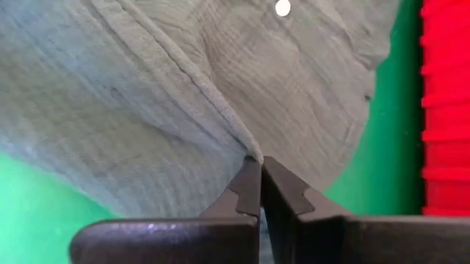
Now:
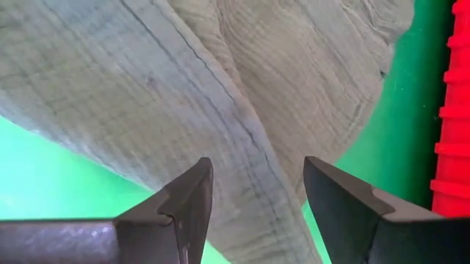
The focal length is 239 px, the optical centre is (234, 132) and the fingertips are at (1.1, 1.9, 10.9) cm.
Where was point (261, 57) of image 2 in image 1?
[249, 76]
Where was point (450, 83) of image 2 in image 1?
[428, 107]
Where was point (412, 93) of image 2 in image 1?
[394, 119]
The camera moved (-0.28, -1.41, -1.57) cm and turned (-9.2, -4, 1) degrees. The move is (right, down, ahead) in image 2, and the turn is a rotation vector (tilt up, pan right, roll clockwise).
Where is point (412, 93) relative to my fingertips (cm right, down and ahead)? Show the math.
Match in image 1: (394, 119)
Lens distortion: small
Without the rotation = (394, 119) rotated by (9.2, 4, -1) degrees = (423, 75)
Disparity in y = 75 - 93 = -18 px
Pixels from centre = 75 - 132 = -57 px
Depth = (focal length * move down - pixels from centre * move ahead) / disparity = (239 * (-1.41) - (-57) * (-1.57)) / (-18) = (-336.99 - 89.49) / (-18) = -426.48 / (-18) = 23.7 cm
Right of the camera ≈ 17.8 cm
Down from the camera ≈ -3.9 cm
From the fingertips = (right, down, depth) - fingertips = (17.8, -3.9, 23.7) - (1.1, 1.9, 10.9) = (16.7, -5.8, 12.8) cm
Would closing now pinch that exact spot? no
